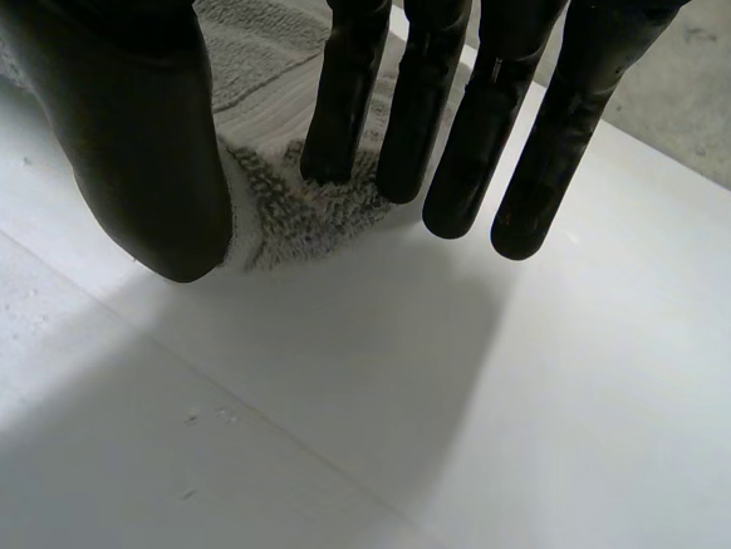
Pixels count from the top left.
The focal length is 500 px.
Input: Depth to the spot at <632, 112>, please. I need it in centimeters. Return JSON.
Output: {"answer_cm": 53.0}
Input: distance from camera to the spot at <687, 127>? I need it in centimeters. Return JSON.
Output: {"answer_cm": 51.7}
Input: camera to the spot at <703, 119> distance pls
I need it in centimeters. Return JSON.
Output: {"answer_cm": 50.8}
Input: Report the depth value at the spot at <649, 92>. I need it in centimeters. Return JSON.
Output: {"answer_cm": 51.4}
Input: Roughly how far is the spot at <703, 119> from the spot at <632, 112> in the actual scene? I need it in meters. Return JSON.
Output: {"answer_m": 0.068}
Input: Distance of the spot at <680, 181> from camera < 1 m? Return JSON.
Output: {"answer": true}
